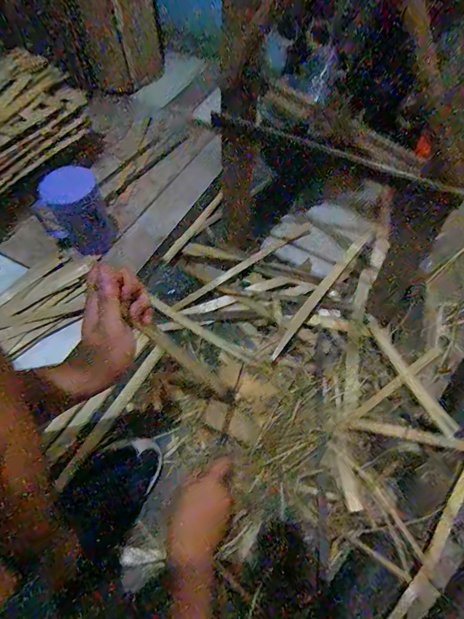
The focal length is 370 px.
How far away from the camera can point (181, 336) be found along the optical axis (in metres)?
0.713

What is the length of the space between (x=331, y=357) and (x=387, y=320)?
0.143 m

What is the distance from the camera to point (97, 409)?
0.651 metres

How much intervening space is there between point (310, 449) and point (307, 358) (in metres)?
0.171

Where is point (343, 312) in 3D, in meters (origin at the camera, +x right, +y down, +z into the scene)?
(0.215, 0.006, 0.710)

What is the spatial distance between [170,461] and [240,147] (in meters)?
0.586

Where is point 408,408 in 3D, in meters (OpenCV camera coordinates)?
(0.280, 0.157, 0.585)

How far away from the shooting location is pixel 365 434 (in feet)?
1.781

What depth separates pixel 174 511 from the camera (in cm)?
55.5

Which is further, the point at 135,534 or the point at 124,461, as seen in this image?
the point at 124,461

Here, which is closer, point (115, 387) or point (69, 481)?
point (69, 481)

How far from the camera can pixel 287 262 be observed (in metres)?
0.752

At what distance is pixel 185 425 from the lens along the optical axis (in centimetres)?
63.0

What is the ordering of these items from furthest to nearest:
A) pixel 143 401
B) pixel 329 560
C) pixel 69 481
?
pixel 143 401, pixel 69 481, pixel 329 560

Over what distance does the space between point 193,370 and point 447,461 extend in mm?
434

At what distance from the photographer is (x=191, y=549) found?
0.533 m

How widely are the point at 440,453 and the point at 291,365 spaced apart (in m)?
0.261

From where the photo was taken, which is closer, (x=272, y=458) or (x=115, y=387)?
(x=272, y=458)

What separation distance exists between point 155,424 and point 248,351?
0.683ft

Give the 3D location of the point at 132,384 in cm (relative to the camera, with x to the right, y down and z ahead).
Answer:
(-18.2, 13.7, 67.1)

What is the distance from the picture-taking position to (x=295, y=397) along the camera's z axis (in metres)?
0.593

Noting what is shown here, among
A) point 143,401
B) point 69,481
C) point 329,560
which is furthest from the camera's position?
point 143,401

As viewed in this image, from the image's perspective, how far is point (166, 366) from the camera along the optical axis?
2.244ft
